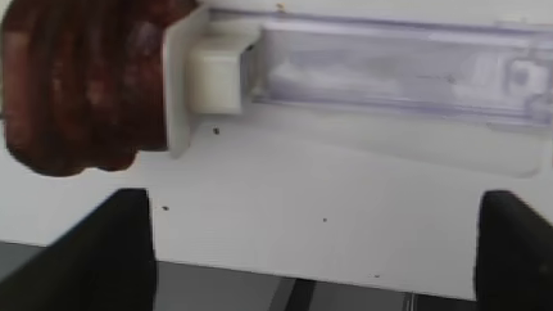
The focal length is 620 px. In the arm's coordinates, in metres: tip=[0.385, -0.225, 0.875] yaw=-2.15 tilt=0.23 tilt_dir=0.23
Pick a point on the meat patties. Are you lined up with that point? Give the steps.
Meat patties: at (89, 75)
Spot straight below the gripper: (364, 90)
Offset right in the image ≈ -0.072 m
Offset up in the image ≈ 0.017 m
Image right, in the arm's axes = (cos(yaw), sin(yaw)) = (cos(-2.15), sin(-2.15)) = (-0.547, -0.837)
Image up, in the arm's axes = (-sin(yaw), cos(yaw)) = (0.837, -0.547)
Move = offset right × image right + offset up × image up = -0.072 × (-0.547, -0.837) + 0.017 × (0.837, -0.547) = (0.054, 0.051) m
Target = tip + move = (0.385, -0.225) + (0.054, 0.051) = (0.439, -0.174) m
Distance to move = √(0.054² + 0.051²) = 0.074 m
Lined up (within 0.02 m)? 0.074 ≥ 0.02, so no
